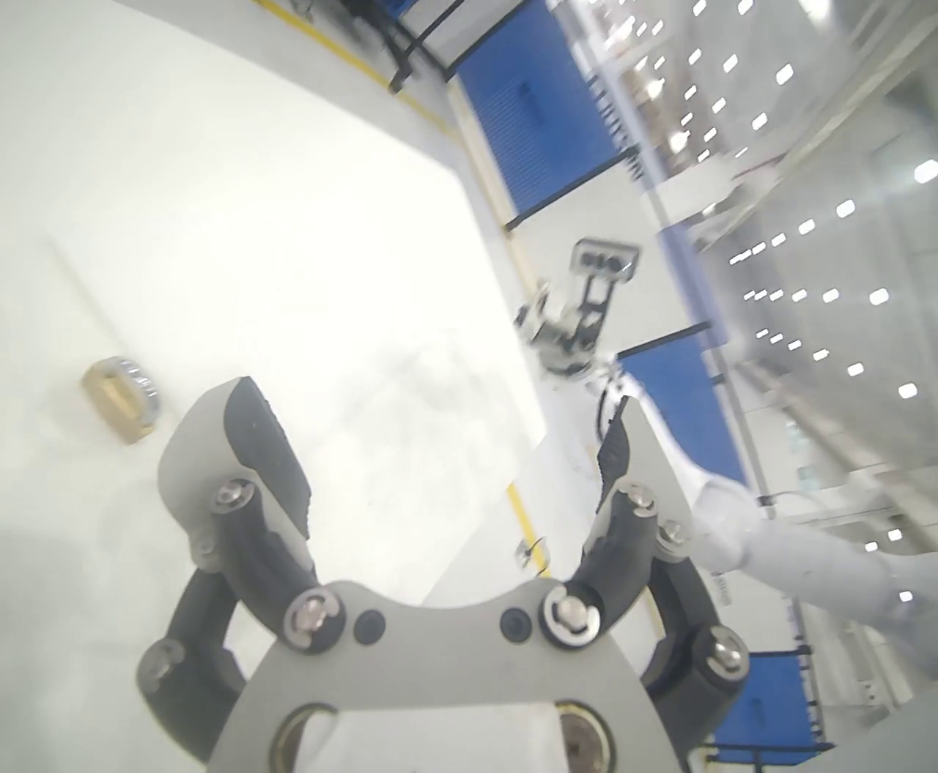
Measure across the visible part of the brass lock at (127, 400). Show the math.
Actual size ≈ 4.8 cm
Opposite edges: (100, 361), (150, 433)
Size in pixels = √((150 - 100)² + (433 - 361)²) = 88 px
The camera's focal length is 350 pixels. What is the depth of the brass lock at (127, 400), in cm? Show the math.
Depth = focal length · actual size / size in pixels = 350 · 4.8 / 88 = 19.1 cm
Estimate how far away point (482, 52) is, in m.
2.75
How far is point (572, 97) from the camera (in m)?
2.59
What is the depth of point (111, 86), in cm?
22.9
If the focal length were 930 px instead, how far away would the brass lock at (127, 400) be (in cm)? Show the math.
Depth = focal length · actual size / size in pixels = 930 · 4.8 / 88 = 50.7 cm
